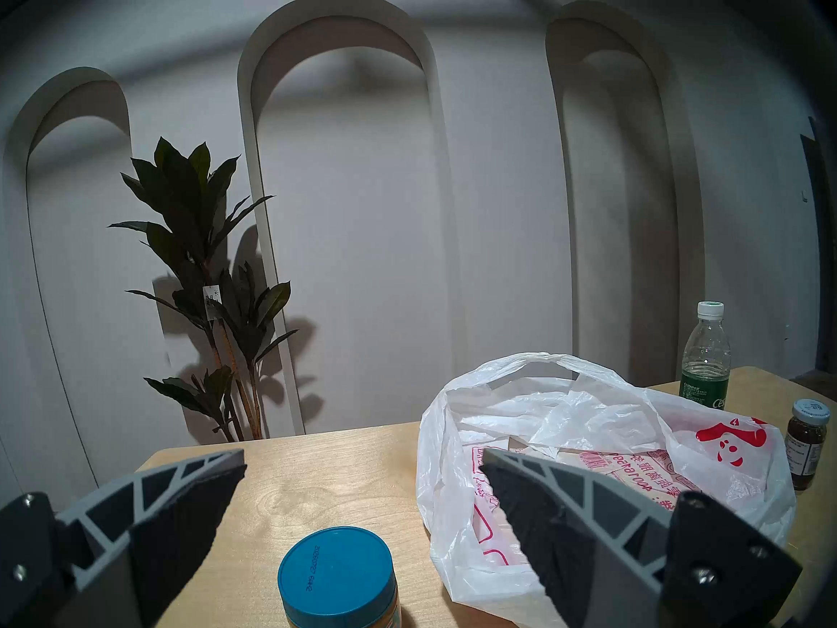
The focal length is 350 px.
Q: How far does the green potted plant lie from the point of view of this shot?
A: Approximately 53.3 inches.
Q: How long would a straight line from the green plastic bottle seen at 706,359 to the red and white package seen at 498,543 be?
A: Approximately 13.4 inches.
